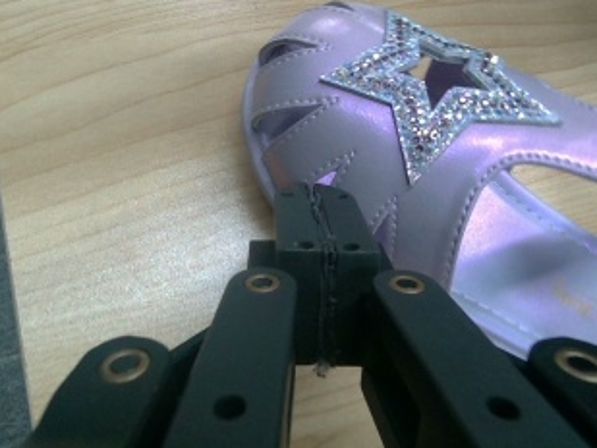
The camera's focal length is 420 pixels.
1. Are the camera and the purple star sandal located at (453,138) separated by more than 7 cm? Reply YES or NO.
YES
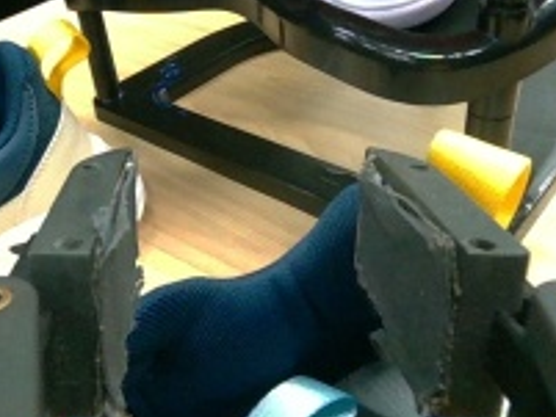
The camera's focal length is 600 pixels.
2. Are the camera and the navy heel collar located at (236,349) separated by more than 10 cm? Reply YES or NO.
YES
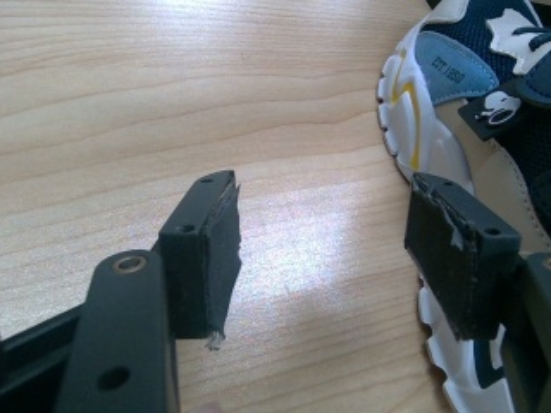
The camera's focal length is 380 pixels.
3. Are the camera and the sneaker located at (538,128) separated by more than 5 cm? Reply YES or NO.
YES
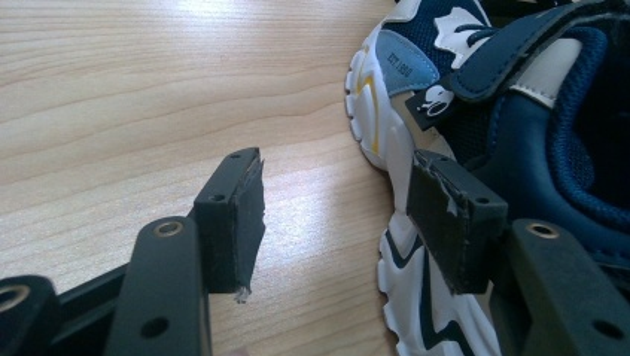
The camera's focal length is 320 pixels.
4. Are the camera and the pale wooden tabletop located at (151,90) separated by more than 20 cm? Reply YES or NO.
NO
